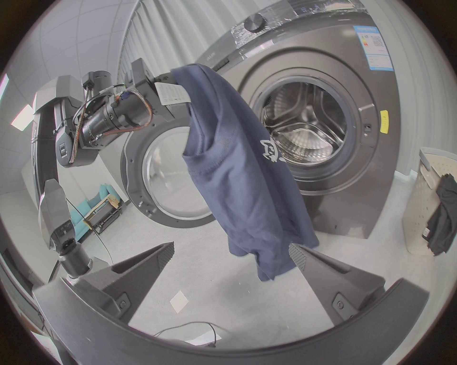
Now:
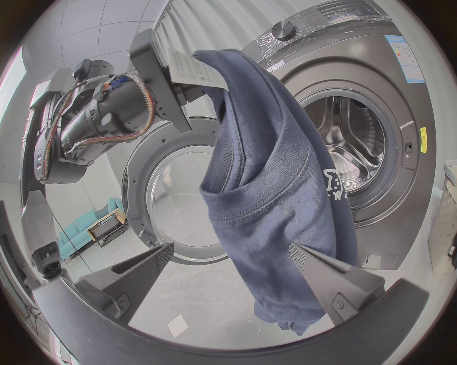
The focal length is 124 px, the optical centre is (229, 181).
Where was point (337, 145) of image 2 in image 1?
[311, 123]
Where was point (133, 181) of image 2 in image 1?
[130, 161]
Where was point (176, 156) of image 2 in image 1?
[165, 137]
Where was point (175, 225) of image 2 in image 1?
[167, 194]
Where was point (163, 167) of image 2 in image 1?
[154, 147]
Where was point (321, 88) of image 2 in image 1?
[285, 74]
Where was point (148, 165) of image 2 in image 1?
[142, 147]
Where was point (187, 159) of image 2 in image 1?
[174, 139]
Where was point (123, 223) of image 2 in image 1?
[117, 208]
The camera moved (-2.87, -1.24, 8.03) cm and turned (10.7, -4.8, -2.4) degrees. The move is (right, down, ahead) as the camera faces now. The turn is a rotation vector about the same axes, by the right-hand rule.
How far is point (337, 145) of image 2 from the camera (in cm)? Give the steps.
In image 1: (311, 123)
Lens distortion: too large to triangulate
Depth by eye ~ 42.7 cm
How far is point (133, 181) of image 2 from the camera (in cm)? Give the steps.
In image 1: (130, 161)
Lens distortion: too large to triangulate
Depth by eye ~ 27.5 cm
